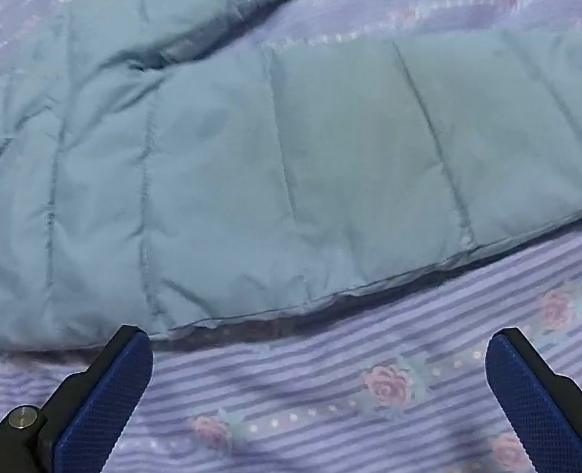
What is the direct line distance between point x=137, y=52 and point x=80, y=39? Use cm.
around 7.3 centimetres
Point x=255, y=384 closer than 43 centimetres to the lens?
yes
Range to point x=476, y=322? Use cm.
around 17.1 centimetres
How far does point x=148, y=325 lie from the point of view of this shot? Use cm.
around 18.7 centimetres
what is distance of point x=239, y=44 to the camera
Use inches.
around 10.5 inches
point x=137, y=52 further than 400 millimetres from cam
no
